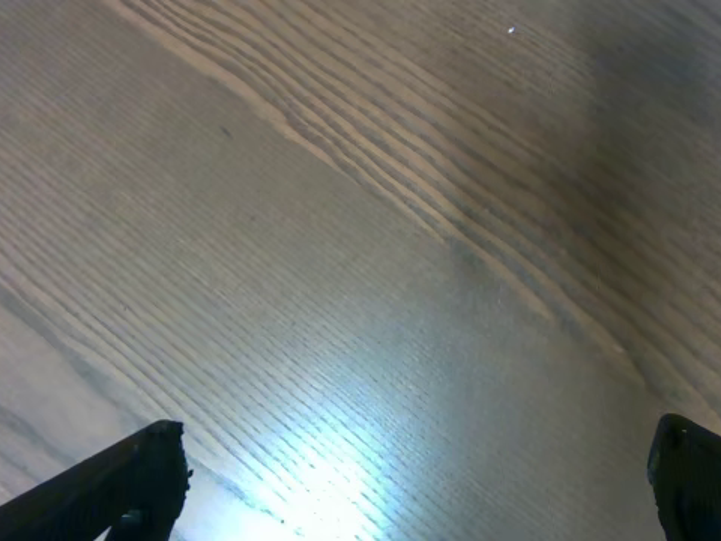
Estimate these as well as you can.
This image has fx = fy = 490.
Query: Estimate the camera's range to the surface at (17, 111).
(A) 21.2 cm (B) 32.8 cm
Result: B
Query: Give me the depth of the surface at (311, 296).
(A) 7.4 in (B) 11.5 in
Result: B
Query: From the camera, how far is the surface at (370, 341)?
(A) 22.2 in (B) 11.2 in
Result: B
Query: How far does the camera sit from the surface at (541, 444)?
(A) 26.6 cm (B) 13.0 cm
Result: A
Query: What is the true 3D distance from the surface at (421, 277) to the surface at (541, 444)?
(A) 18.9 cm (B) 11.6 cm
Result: B
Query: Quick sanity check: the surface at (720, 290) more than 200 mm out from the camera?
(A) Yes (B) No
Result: A
